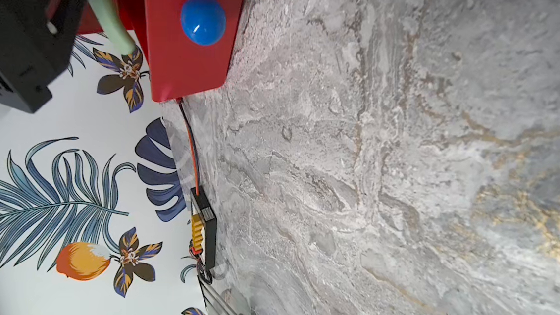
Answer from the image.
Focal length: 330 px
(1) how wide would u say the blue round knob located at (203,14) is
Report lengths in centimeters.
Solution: ~2.7 centimeters
